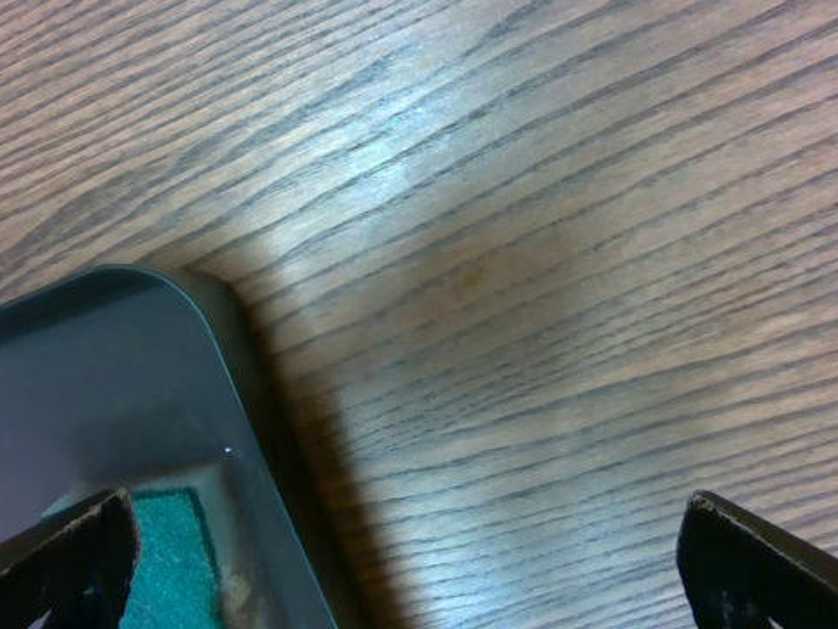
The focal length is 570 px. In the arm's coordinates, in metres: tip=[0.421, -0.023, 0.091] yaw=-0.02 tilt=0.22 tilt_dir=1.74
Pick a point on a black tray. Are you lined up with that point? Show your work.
Black tray: at (98, 383)
Spot straight below the gripper: (419, 358)
Error right in the image: about -0.112 m
Error up in the image: about -0.012 m
Image right, in the arm's axes = (cos(yaw), sin(yaw)) = (cos(-0.02), sin(-0.02)) = (1.000, -0.020)
Image up, in the arm's axes = (-sin(yaw), cos(yaw)) = (0.020, 1.000)
Move = error right * image right + error up * image up = -0.112 * (1.000, -0.020) + (-0.012) * (0.020, 1.000) = (-0.112, -0.010) m
Target = tip + move = (0.421, -0.023) + (-0.112, -0.010) = (0.309, -0.033) m
Length of the move = sqrt((-0.112)^2 + (-0.010)^2) = 0.112 m
Lined up (within 0.02 m)? 0.112 >= 0.02, so no
